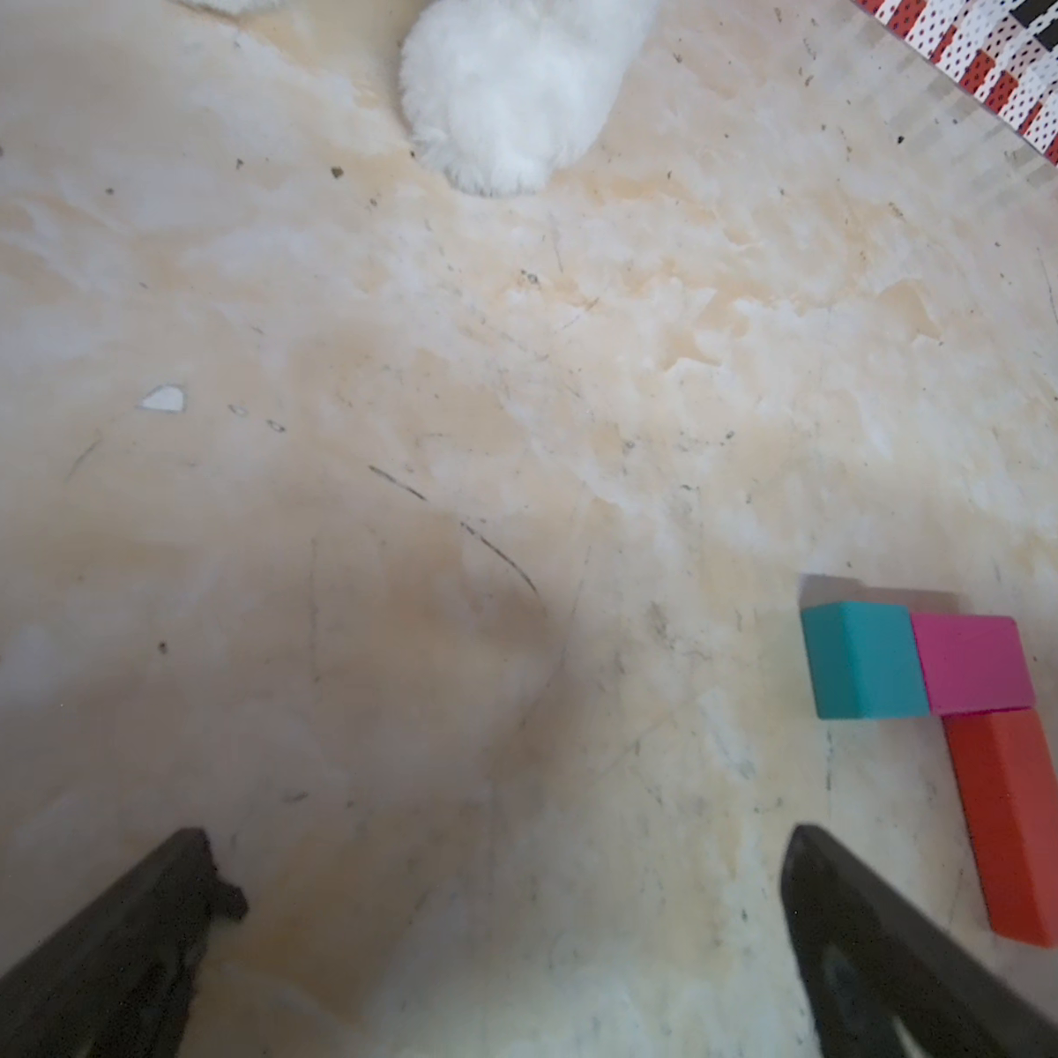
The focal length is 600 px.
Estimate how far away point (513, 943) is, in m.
0.118
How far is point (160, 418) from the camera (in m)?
0.115
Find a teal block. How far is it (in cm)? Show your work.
Pixel: (864, 659)
Endpoints: (811, 670), (917, 653)
Apparent span = √((917 − 811)² + (670 − 653)²) = 107 px
True span ≈ 3.2 cm
Depth = focal length × true span ÷ apparent span = 600 × 3.2 ÷ 107 = 17.9 cm
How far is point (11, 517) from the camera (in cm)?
10.0
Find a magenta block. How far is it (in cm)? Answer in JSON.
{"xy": [970, 648], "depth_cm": 18.8}
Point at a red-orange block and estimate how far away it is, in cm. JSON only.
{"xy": [1034, 887], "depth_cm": 17.2}
